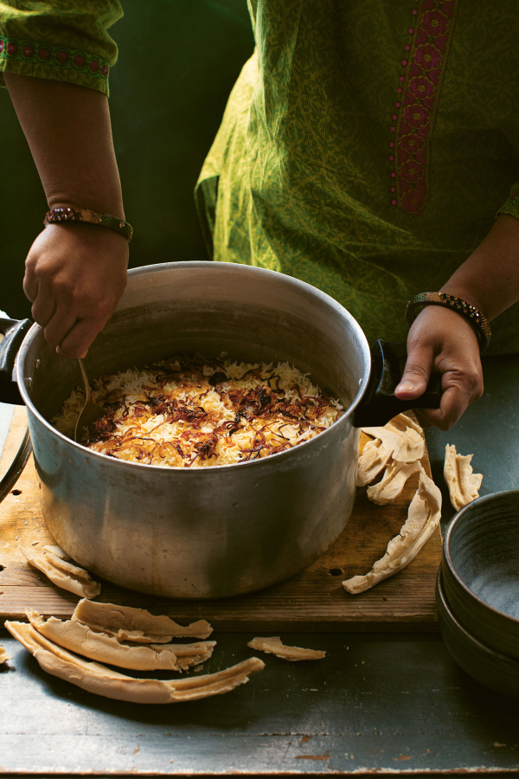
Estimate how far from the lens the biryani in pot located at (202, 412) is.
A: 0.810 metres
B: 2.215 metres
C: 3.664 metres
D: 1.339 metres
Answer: A
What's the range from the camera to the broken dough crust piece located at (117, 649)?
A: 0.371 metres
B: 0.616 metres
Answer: B
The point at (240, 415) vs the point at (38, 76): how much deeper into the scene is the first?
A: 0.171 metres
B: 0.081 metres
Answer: A
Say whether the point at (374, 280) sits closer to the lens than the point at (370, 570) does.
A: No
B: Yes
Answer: A
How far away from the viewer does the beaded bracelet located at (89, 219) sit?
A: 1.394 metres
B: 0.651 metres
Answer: B
